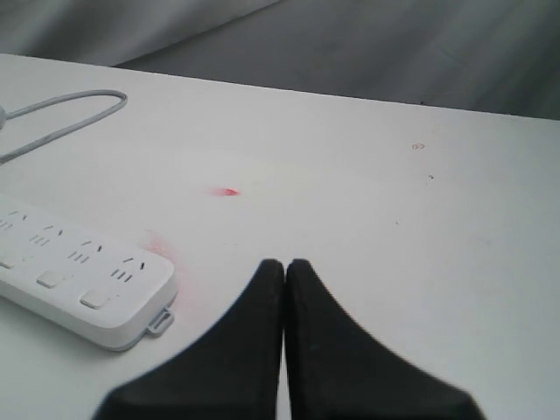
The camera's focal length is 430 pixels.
Question: Camera-to-spot at pixel (326,128) range? Reply in plain English.
Answer: The camera is 586 millimeters from the spot at pixel (326,128).

Question: Camera-to-spot at pixel (59,23) range? Reply in plain English.
Answer: The camera is 1046 millimeters from the spot at pixel (59,23).

Question: Camera-to-spot at pixel (41,284) range? Reply in plain English.
Answer: The camera is 304 millimeters from the spot at pixel (41,284).

Question: Camera-to-spot at pixel (439,188) range? Reply in plain English.
Answer: The camera is 472 millimeters from the spot at pixel (439,188).

Question: Camera-to-spot at pixel (171,238) range? Reply in plain English.
Answer: The camera is 396 millimeters from the spot at pixel (171,238).

Question: Camera-to-spot at pixel (531,399) range? Reply in plain English.
Answer: The camera is 278 millimeters from the spot at pixel (531,399).

